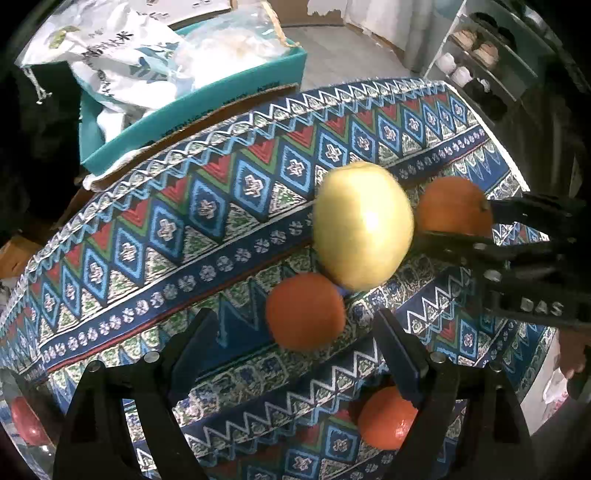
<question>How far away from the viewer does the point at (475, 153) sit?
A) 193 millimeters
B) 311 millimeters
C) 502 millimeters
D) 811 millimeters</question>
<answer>A)</answer>
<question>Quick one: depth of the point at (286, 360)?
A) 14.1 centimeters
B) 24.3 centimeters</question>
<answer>A)</answer>
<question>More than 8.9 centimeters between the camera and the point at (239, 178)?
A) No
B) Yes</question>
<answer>B)</answer>
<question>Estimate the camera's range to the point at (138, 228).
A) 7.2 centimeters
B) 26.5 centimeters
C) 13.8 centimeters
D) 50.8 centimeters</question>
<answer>C)</answer>
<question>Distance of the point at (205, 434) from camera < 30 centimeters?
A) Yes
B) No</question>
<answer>A)</answer>
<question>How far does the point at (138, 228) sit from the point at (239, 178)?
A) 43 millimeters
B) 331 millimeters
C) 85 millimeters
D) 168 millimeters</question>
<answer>C)</answer>
